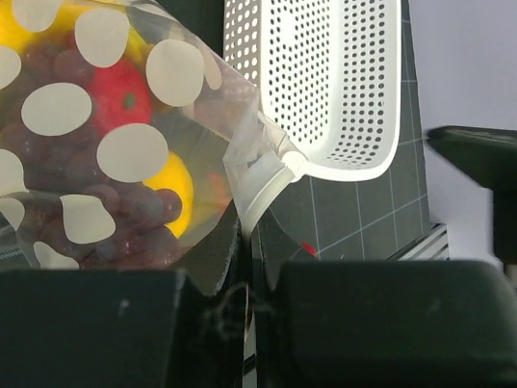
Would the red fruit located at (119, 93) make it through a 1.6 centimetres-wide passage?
No.
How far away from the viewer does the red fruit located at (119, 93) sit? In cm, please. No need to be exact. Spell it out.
Twenty-one centimetres.
